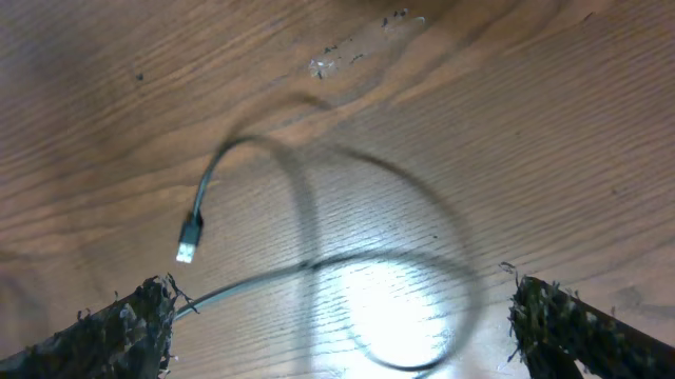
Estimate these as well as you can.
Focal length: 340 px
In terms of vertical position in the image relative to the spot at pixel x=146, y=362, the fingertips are further up.
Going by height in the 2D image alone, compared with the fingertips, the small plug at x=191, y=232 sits higher.
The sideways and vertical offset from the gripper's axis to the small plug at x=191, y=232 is 116 mm left and 76 mm down.
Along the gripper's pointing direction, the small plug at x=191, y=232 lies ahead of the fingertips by 164 mm.
